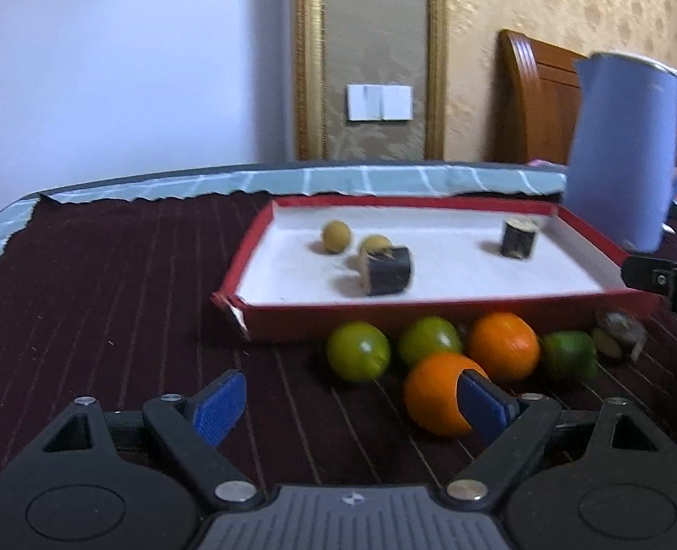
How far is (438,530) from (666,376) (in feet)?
0.84

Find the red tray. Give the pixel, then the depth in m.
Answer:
[582, 246], 0.347 m

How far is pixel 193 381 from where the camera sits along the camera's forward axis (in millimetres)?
217

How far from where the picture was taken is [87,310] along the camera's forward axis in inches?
10.97

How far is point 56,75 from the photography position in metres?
0.69

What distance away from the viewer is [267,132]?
94.9cm

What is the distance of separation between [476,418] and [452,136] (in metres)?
1.11

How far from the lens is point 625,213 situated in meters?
0.36

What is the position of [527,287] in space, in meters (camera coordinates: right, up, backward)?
(0.155, -0.010, -0.299)

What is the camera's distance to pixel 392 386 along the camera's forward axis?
21.2 cm

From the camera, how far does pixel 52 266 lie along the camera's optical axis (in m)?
0.35

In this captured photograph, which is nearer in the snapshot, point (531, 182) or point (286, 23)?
point (531, 182)

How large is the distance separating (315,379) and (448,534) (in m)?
0.17

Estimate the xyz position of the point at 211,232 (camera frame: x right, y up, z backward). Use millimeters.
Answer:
(-138, 47, -410)

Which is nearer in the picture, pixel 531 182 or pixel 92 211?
pixel 92 211

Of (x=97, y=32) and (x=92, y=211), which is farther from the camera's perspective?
(x=97, y=32)

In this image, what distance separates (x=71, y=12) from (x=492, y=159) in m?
1.29

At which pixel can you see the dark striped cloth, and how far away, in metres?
(92, 299), 0.294 metres

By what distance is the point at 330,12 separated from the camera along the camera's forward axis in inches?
30.58
